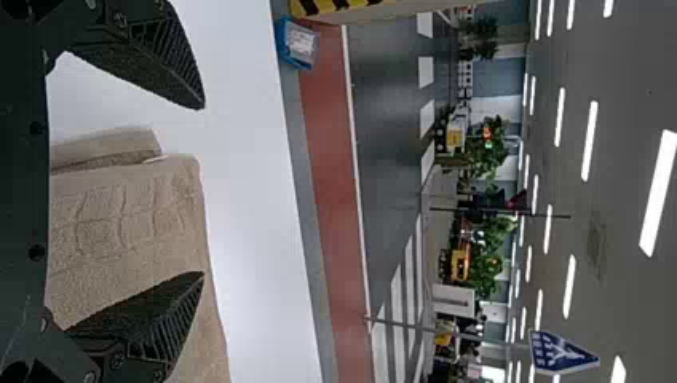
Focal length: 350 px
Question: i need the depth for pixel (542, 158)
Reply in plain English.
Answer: Relative to the camera, pixel (542, 158) sits at a depth of 9372mm.

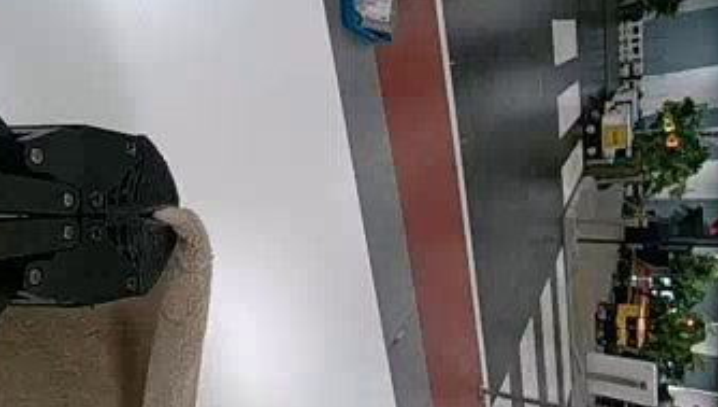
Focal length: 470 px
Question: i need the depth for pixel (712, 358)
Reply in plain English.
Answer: Relative to the camera, pixel (712, 358) sits at a depth of 12241mm.

